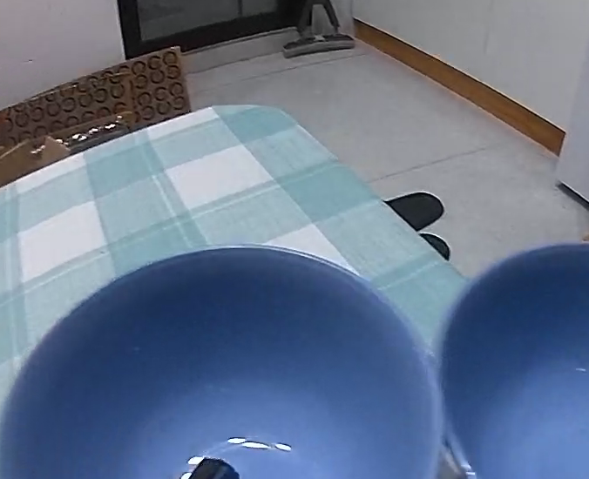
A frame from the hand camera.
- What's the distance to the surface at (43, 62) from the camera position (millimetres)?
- 1081 millimetres.
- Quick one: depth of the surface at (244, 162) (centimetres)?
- 48.6 centimetres.
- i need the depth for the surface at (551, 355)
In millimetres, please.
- 244 millimetres.
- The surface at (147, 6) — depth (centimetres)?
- 173.7 centimetres.
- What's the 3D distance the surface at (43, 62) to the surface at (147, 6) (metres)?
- 0.777 metres.
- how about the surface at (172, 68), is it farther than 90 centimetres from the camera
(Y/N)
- Y.
